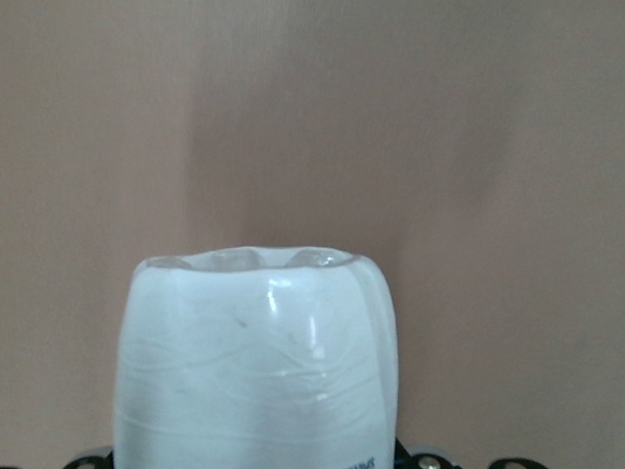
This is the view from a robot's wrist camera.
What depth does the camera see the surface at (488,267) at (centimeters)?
23.2 cm.
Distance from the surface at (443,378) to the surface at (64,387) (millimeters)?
200 mm.
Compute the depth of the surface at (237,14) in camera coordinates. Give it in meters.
0.202 m.
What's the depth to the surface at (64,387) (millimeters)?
229 mm.
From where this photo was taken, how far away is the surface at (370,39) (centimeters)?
20.8 cm.
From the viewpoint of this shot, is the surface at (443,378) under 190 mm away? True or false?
False.
